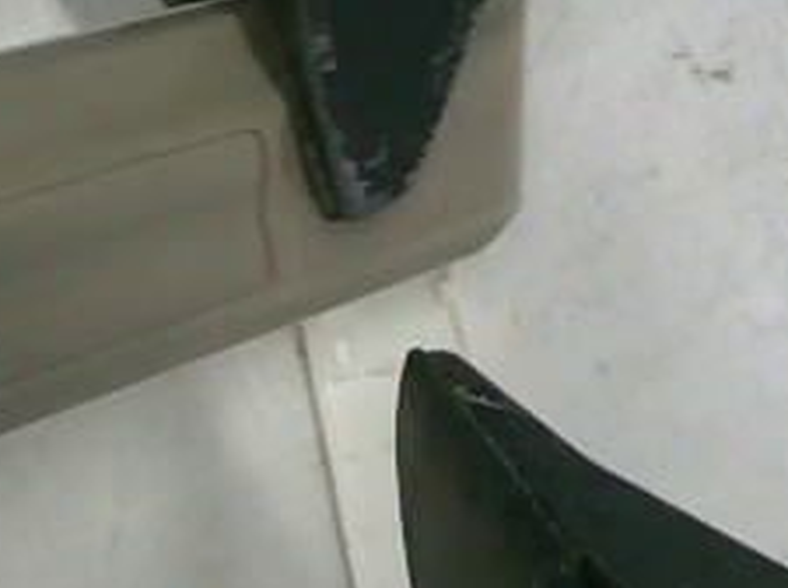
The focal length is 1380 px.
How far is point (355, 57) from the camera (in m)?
0.18
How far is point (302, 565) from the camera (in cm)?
23.5
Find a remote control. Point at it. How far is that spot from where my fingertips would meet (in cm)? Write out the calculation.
Where the fingertips would meet: pixel (189, 382), depth ≈ 14.9 cm
Remote control: pixel (50, 215), depth ≈ 16.7 cm
Ahead = object depth - fingertip depth = 16.7 - 14.9 = 1.8 cm
Right of the fingertips ≈ -1.7 cm
Down from the fingertips ≈ -1.8 cm
Total distance = √(ahead² + right² + down²) = √(1.8² + (-1.7)² + (-1.8)²) = 3.1 cm
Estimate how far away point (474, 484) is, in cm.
10.7
